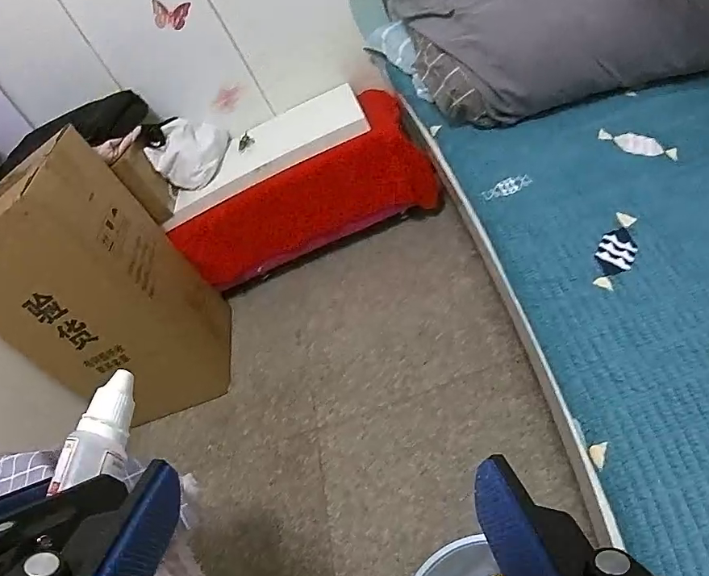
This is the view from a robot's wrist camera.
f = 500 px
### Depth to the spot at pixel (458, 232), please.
That's 1.476 meters.

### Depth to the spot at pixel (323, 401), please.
That's 1.272 meters.

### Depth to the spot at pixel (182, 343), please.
That's 1.280 meters.

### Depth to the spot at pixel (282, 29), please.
That's 1.408 meters.

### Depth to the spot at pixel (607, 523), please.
That's 0.488 meters.

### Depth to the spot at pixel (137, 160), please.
That's 1.338 meters.

